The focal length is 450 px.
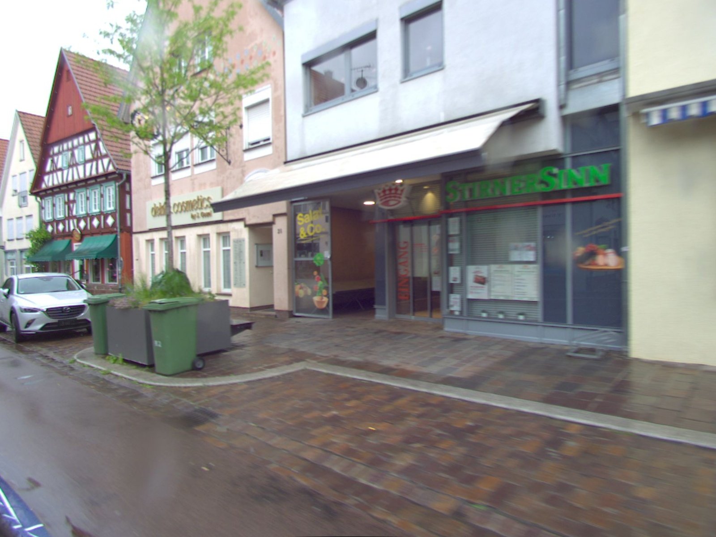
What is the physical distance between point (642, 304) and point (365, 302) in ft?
30.9

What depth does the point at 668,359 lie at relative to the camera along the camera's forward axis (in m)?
5.96

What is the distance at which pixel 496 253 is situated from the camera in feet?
26.6

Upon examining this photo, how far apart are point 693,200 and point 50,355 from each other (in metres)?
10.9

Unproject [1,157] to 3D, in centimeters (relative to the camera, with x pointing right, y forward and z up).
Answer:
(-3032, 3743, 918)

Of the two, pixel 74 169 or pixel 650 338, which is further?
pixel 74 169

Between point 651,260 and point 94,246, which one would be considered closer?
point 651,260

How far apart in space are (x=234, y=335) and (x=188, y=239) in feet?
25.6

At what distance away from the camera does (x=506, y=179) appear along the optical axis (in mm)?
7576

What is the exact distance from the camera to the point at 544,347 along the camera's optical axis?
7213 millimetres

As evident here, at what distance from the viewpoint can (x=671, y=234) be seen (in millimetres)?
5921

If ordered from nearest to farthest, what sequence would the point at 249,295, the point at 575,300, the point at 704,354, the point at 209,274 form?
1. the point at 704,354
2. the point at 575,300
3. the point at 249,295
4. the point at 209,274

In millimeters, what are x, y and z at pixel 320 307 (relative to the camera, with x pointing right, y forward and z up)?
(-963, 11259, -951)

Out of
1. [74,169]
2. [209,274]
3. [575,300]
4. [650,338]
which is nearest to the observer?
[650,338]

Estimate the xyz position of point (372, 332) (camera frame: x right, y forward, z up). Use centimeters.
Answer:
(29, 887, -124)

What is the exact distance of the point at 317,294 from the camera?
11.3m

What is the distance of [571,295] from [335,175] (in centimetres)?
416

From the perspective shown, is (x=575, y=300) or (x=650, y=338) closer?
(x=650, y=338)

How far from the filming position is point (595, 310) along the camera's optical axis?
6.88 meters

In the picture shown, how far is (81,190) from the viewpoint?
22821 millimetres

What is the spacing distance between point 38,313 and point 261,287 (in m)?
5.43

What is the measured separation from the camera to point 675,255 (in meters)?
5.88

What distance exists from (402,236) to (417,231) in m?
0.41
